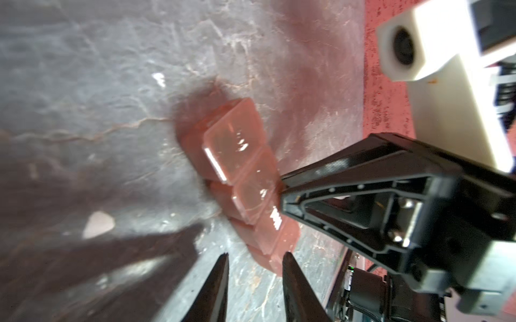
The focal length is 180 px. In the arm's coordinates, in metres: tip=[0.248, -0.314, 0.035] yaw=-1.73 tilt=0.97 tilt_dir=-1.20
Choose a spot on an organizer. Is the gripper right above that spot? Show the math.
Organizer: pixel (234, 155)
Spot straight below the gripper: (218, 247)
Offset right in the picture ≈ -0.010 m, after correcting for the viewing angle (in raw pixels, the point is right of the landing spot)
Offset up in the picture ≈ 0.053 m
Picture right, in the arm's axes = (cos(yaw), sin(yaw)) = (cos(-1.73), sin(-1.73)) = (-0.159, -0.987)
Picture up, in the arm's axes = (-sin(yaw), cos(yaw)) = (0.987, -0.159)
Move = offset right × picture right + offset up × picture up = -0.010 × (-0.159, -0.987) + 0.053 × (0.987, -0.159) = (0.054, 0.001) m
Goal = tip + move = (0.248, -0.314) + (0.054, 0.001) = (0.302, -0.313) m
Length of the move = √(0.054² + 0.001²) = 0.054 m
Lined up (within 0.02 m)? 0.054 ≥ 0.02, so no
